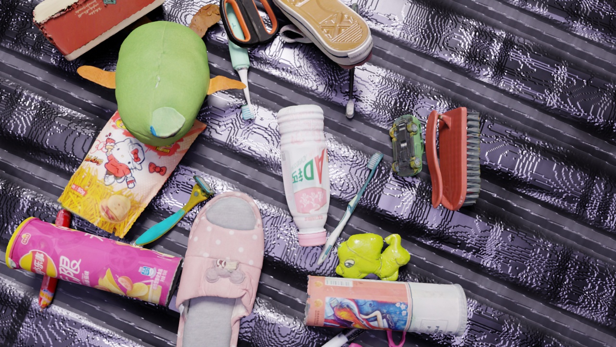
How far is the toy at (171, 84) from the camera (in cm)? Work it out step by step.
Opposite edges: (101, 85), (218, 6)
Actual size across the view ≈ 19.6 cm
Apparent size = √((218 − 101)² + (85 − 6)²) = 141 px
Focal length ≈ 440 px
Distance = focal length × actual size / apparent size = 440 × 19.6 / 141 = 61.2 cm
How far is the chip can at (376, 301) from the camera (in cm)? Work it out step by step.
Opposite edges: (306, 301), (467, 310)
Actual size across the view ≈ 22.5 cm
Apparent size = √((467 − 306)² + (310 − 301)²) = 161 px
Distance = focal length × actual size / apparent size = 440 × 22.5 / 161 = 61.5 cm
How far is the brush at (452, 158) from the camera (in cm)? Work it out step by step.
Opposite edges: (452, 109), (452, 210)
Actual size across the view ≈ 14.6 cm
Apparent size = 210 − 109 = 101 px
Distance = focal length × actual size / apparent size = 440 × 14.6 / 101 = 63.6 cm
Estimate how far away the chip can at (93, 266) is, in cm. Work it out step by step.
Opposite edges: (10, 239), (174, 280)
Actual size across the view ≈ 23.2 cm
Apparent size = √((174 − 10)² + (280 − 239)²) = 169 px
Distance = focal length × actual size / apparent size = 440 × 23.2 / 169 = 60.4 cm
